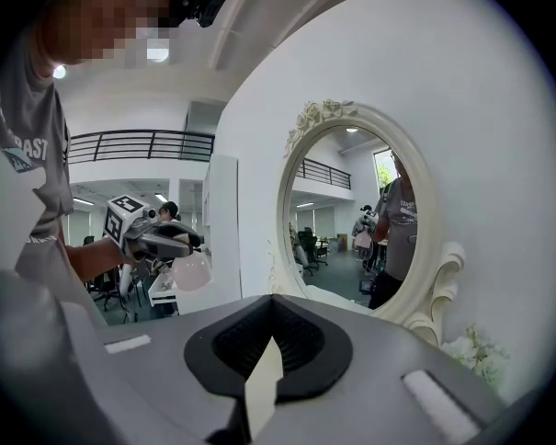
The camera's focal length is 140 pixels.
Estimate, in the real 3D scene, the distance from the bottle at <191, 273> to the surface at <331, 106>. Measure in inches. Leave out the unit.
20.5
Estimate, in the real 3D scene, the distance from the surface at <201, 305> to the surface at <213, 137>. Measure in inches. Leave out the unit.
155.6
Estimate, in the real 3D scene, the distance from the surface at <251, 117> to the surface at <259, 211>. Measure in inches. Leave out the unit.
31.6
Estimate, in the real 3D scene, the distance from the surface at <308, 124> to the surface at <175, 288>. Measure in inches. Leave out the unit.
54.9
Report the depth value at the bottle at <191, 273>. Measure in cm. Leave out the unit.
22.6
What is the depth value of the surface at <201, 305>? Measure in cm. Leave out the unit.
104.5
